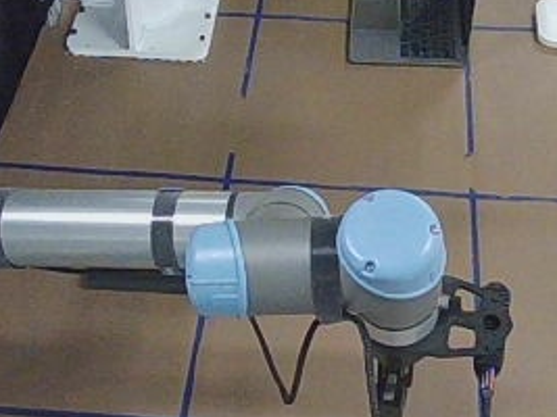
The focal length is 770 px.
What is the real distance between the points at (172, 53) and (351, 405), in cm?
73.5
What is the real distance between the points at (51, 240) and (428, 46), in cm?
89.9
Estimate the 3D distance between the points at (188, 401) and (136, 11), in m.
0.73
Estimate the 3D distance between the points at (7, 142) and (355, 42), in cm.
63.6
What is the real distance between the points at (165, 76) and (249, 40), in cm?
17.3
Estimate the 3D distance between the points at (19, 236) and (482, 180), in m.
0.77
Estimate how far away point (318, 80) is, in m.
1.39
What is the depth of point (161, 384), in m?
1.05
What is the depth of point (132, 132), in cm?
131.3
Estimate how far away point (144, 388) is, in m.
1.05
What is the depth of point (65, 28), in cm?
145.1
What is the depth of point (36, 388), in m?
1.05
